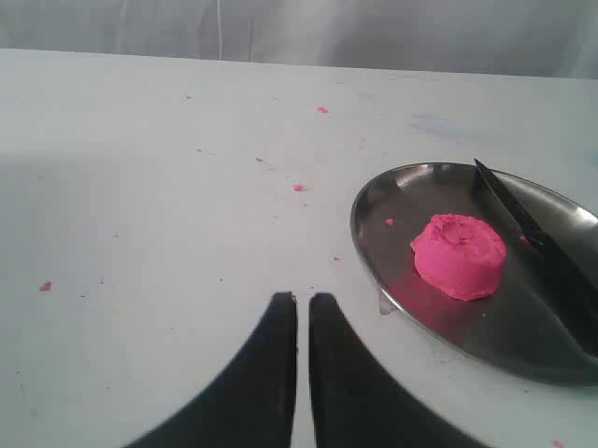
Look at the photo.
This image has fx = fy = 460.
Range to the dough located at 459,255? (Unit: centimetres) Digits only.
34.2
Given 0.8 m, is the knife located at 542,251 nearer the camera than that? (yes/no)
yes
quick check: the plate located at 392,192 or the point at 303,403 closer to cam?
point at 303,403
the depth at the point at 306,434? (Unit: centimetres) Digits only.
25.7
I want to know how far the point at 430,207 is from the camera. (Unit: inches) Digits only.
17.2
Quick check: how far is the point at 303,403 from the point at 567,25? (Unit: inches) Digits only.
35.4
